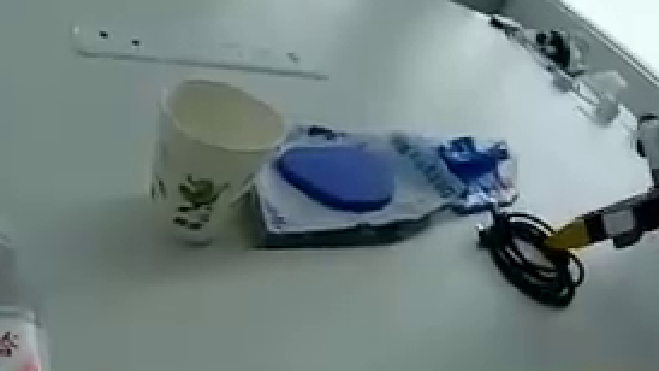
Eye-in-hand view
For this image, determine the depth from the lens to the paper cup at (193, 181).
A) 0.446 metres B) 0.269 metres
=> B)
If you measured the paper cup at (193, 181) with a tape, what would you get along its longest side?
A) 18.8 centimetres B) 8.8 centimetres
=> B)
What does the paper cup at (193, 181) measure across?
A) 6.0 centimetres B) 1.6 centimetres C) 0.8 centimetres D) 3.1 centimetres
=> A)
